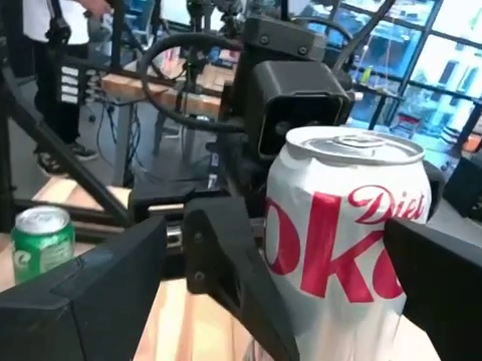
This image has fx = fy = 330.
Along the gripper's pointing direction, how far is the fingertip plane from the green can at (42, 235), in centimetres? 23.6 centimetres
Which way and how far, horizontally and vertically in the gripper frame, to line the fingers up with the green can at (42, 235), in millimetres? 259 millimetres to the left / 141 millimetres down
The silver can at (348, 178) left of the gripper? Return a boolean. false
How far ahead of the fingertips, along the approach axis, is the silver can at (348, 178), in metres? 0.006 metres
